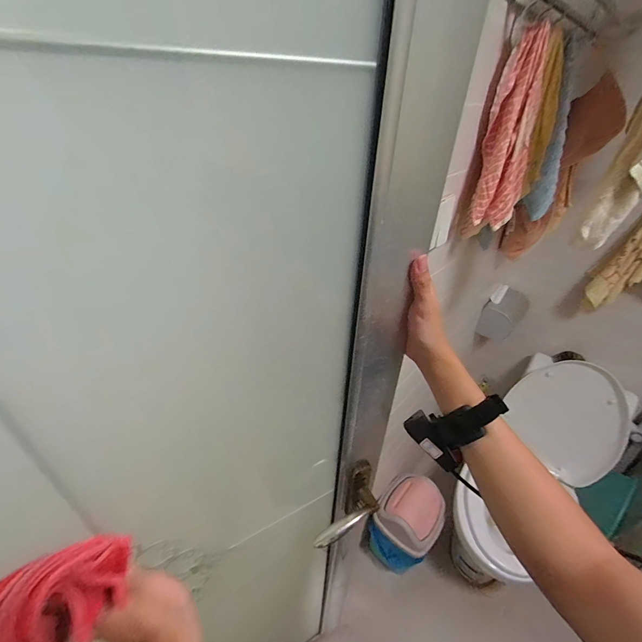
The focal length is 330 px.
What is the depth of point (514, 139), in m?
0.515
